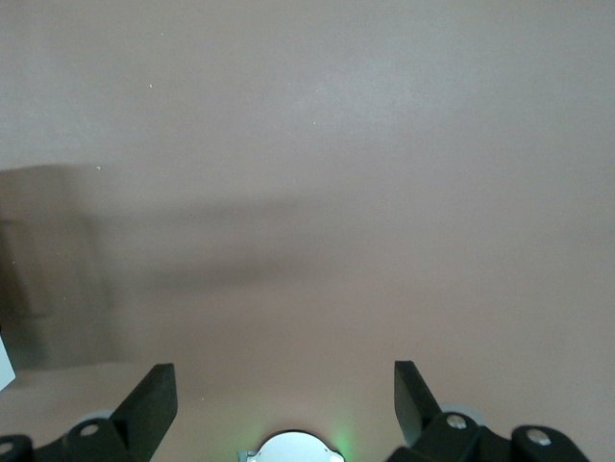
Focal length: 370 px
how far away is pixel <330, 370> from the camera in this shot
Use millimetres. Answer in JSON. -> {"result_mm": 667}
Depth reading at pixel <192, 444>? Use millimetres. Answer in JSON. -> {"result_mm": 706}
Ranking pixel <565, 141> and pixel <180, 438> by distance from the camera, which comes out farther? Answer in JSON. -> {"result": "pixel <180, 438>"}
